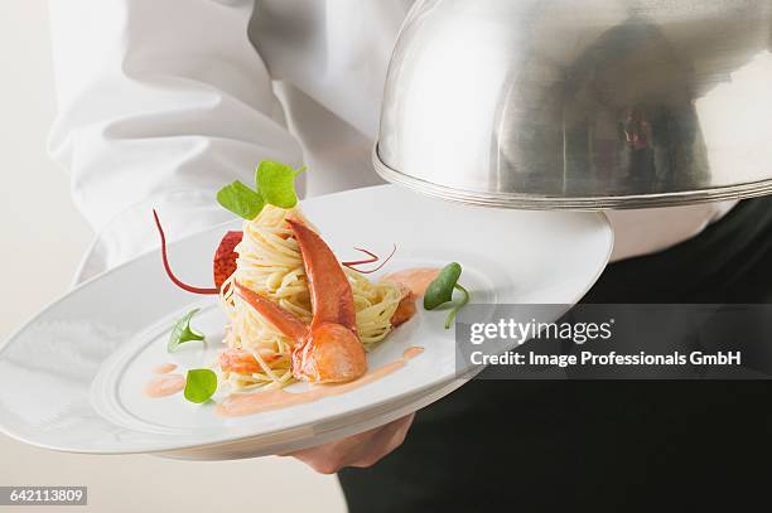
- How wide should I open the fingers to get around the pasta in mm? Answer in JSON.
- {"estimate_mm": 82}
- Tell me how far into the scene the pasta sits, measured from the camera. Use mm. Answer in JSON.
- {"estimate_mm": 694}
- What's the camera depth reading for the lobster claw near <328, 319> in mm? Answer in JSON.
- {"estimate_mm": 670}
